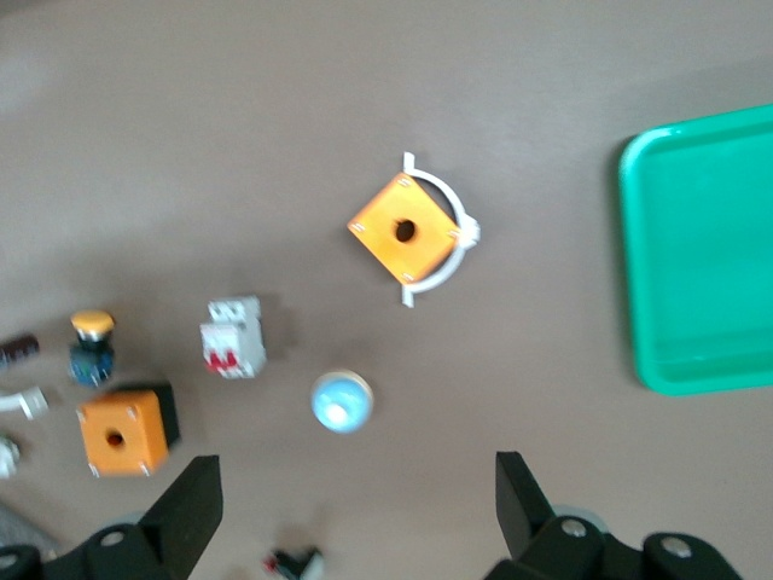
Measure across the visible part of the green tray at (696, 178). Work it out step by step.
Physical size ≈ 26.1 cm
Opposite edges: (696, 120), (696, 393)
Size in the image = 393 − 120 = 273 px
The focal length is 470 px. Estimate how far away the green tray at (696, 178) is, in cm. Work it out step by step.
Distance = focal length × physical size / size in the image = 470 × 26.1 / 273 = 44.9 cm
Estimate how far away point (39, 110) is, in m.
0.497
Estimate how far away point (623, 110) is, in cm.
44.2
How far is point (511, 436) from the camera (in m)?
0.525
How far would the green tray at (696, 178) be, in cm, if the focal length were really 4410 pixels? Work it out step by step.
Distance = focal length × physical size / size in the image = 4410 × 26.1 / 273 = 421.6 cm
